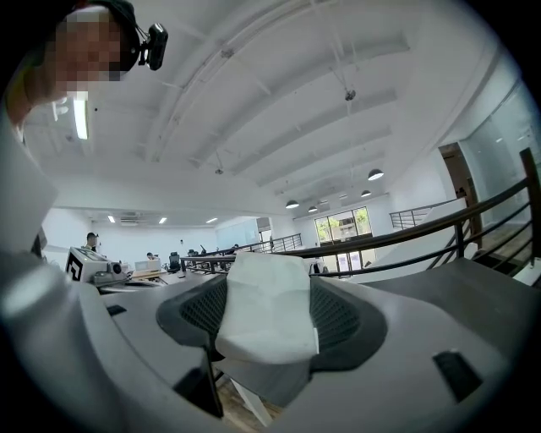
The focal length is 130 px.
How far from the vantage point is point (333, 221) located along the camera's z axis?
669.4 cm

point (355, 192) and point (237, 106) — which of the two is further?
point (355, 192)

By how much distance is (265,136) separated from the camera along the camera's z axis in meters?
3.254

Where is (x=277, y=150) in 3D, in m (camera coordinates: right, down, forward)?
(0.230, -2.007, 3.625)

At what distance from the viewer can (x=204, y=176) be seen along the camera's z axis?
12.352ft

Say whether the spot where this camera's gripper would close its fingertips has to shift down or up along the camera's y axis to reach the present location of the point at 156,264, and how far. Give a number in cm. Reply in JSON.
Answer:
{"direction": "down", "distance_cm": 114.4}

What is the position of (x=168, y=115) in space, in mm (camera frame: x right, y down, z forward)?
(-1820, -1805, 1561)

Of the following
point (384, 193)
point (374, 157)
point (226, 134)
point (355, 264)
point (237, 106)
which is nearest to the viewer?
point (237, 106)

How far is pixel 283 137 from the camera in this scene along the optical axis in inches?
133.94

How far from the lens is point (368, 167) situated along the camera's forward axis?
485.5 centimetres

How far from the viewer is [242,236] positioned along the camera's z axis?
242.27 inches

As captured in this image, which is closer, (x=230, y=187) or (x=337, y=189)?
(x=230, y=187)

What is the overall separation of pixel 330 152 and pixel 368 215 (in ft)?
13.857

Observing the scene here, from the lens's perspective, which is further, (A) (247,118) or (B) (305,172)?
(B) (305,172)

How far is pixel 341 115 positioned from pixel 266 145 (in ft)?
7.548

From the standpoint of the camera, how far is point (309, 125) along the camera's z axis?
9.807ft

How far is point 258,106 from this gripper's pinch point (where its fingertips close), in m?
3.035

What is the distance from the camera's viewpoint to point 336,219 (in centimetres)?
665.3

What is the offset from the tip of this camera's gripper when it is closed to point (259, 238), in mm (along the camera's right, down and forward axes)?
(-520, 1005, 5909)

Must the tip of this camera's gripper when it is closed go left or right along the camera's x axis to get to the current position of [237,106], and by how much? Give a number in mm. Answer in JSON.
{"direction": "left", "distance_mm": 672}

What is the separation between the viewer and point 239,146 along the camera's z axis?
3.456 m

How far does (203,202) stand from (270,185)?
3458 millimetres

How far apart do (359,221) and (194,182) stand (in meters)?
7.767

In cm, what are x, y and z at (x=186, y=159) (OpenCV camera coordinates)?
(-252.8, -171.0, 326.7)

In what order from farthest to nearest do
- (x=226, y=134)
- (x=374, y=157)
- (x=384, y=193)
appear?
(x=384, y=193)
(x=374, y=157)
(x=226, y=134)

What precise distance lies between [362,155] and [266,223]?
17.073 feet

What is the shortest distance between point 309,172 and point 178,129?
504.6cm
